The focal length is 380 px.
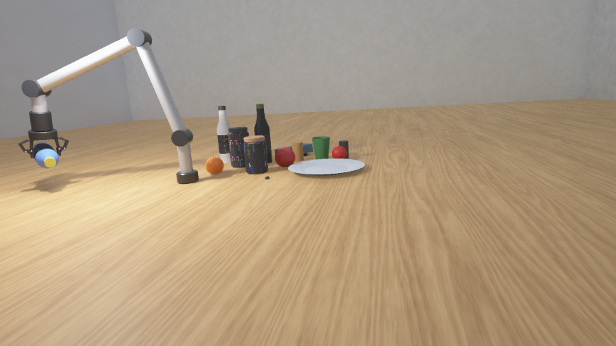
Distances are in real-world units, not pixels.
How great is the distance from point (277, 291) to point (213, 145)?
1.684 m

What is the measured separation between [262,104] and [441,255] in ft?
3.323

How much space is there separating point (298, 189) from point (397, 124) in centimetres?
173.4

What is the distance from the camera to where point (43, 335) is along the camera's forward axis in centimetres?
46.5

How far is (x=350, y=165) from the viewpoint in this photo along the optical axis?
51.95 inches

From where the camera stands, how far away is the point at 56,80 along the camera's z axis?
45.45 inches

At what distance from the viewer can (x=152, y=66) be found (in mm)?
1159

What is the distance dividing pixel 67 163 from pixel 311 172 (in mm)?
1291

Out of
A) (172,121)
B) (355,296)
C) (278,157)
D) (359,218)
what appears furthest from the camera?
(278,157)

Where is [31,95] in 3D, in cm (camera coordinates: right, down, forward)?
(-83.7, -23.6, 115.0)

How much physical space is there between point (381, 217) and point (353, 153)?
32.30 inches

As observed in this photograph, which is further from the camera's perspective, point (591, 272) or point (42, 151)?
point (42, 151)

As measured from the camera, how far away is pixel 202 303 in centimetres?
51.3

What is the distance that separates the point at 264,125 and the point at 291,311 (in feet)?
3.468

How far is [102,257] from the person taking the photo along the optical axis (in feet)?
2.250

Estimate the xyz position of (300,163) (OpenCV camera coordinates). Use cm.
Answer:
(-2.6, -3.6, 138.3)

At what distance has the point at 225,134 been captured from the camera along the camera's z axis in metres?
1.530

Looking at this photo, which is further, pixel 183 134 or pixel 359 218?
pixel 183 134

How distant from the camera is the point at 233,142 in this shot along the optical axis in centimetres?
141.6

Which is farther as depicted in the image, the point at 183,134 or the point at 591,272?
the point at 183,134

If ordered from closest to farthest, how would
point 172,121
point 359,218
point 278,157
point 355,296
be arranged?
point 355,296 → point 359,218 → point 172,121 → point 278,157

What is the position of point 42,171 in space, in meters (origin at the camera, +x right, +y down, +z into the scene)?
(-1.125, -0.004, 1.615)

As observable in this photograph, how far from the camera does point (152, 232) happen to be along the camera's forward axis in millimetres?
800
